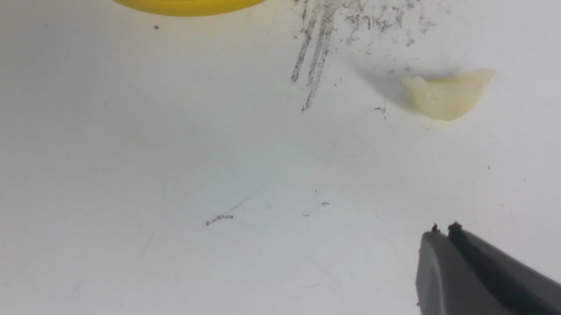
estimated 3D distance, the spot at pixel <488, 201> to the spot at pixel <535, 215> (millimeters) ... 27
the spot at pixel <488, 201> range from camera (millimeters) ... 236
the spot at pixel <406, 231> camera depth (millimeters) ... 234
